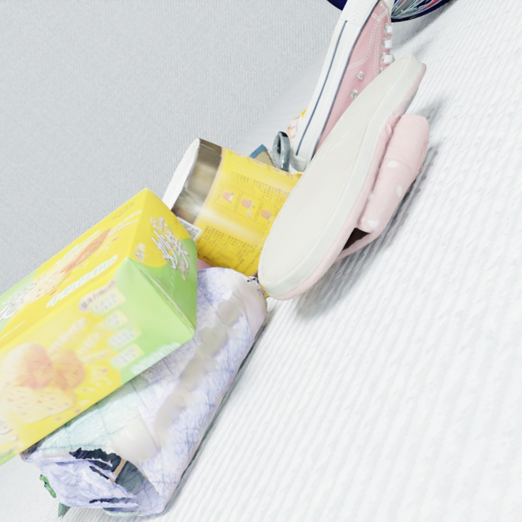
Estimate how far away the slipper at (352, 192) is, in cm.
50.4
